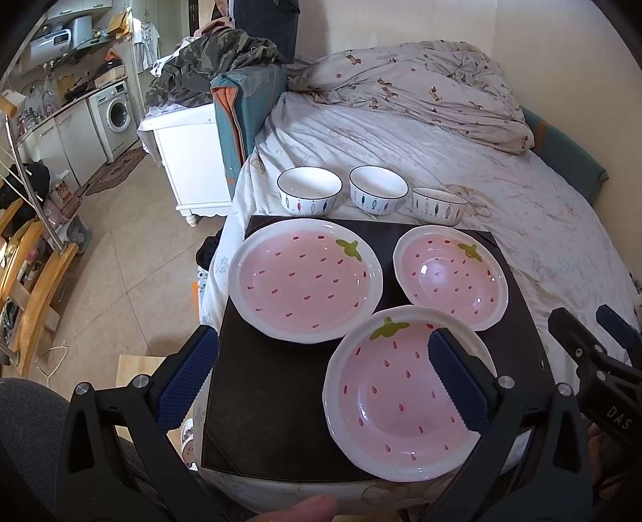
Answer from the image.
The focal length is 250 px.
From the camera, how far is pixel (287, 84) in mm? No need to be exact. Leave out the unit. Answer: 1087
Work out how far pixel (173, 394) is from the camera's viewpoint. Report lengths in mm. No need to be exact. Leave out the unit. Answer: 63
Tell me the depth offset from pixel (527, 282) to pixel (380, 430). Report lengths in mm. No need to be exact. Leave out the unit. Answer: -146
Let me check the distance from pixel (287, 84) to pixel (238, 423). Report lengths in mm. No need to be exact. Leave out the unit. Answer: 1417
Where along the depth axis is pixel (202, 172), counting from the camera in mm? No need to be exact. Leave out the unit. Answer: 823
